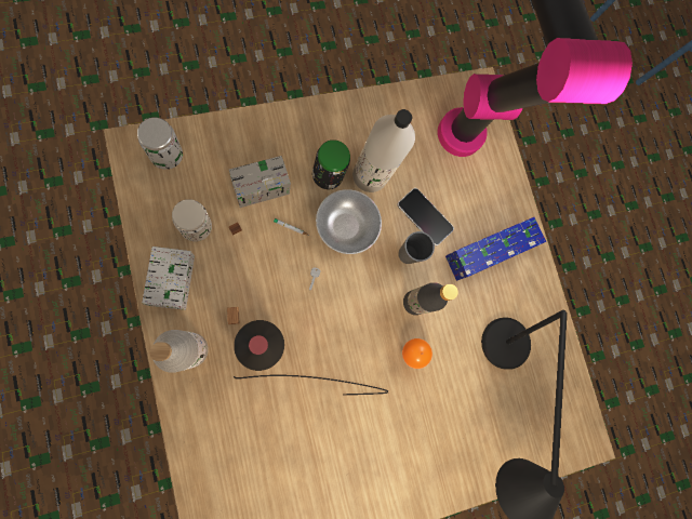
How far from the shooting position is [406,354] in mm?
1086

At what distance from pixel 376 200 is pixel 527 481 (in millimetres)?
671

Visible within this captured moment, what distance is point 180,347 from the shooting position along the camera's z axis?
0.84 m

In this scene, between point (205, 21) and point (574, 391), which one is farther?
point (205, 21)

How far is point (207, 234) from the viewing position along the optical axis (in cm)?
108.5

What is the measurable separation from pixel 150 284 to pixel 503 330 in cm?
79.8

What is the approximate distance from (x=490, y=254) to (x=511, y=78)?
1.284 ft

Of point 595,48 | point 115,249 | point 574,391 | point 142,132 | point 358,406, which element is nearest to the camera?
point 595,48

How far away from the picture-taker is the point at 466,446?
1116 mm

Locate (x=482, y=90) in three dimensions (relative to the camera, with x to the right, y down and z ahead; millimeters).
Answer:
(282, -348, 1008)

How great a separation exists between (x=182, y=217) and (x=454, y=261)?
0.61m

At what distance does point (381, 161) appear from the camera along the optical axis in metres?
1.00

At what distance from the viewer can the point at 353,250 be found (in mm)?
1128

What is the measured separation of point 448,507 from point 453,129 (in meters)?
0.88

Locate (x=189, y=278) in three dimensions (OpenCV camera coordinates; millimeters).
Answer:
(-342, 41, 1071)

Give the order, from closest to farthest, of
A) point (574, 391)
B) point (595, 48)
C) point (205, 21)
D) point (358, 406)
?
point (595, 48)
point (358, 406)
point (574, 391)
point (205, 21)

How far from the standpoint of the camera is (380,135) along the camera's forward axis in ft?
3.10

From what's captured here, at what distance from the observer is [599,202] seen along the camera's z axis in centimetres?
221.2

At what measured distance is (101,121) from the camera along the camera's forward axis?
6.352ft

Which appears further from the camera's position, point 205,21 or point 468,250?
point 205,21

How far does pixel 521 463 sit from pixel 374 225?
578 millimetres

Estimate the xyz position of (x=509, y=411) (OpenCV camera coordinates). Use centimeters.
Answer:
(38.3, 35.5, 114.5)

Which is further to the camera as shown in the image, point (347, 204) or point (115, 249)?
point (115, 249)
